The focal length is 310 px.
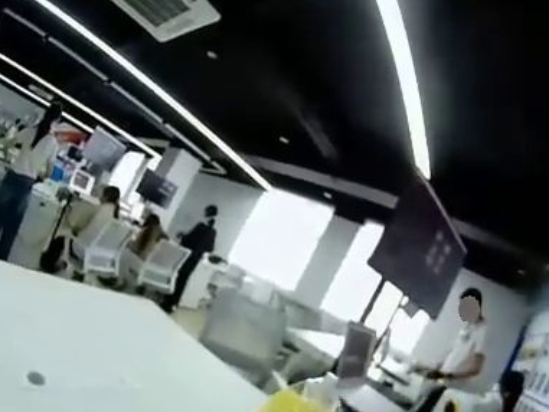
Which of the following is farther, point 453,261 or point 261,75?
point 261,75

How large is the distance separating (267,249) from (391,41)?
434.4cm

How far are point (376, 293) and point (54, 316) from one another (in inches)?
41.01

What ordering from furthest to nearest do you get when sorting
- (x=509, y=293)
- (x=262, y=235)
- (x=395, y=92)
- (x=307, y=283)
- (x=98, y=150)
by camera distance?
(x=262, y=235)
(x=307, y=283)
(x=509, y=293)
(x=98, y=150)
(x=395, y=92)

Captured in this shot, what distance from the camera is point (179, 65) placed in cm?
347.2

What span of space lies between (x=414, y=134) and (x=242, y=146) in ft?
10.900

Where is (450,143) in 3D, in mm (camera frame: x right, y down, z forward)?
(1588, -666, 2477)

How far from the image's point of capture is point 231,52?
9.507 ft

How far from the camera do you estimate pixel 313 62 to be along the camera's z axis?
2586 millimetres

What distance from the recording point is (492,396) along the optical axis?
0.803ft

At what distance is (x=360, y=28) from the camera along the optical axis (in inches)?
77.61

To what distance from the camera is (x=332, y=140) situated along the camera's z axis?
365.9cm

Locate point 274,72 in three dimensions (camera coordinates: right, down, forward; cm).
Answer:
(-3.2, -139.6, 295.9)

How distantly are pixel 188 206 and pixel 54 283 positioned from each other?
5.898 metres

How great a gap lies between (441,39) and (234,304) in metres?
2.169

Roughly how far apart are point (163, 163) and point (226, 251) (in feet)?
8.073

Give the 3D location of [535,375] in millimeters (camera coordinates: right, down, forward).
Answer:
(2560, 1501, 1809)

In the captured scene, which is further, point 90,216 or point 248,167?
point 248,167

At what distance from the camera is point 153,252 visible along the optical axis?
2.800 m

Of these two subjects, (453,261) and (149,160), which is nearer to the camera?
(453,261)

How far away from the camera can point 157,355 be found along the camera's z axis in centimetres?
74.6

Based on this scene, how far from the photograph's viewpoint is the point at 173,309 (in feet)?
11.259

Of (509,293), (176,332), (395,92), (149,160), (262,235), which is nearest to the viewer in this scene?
(176,332)
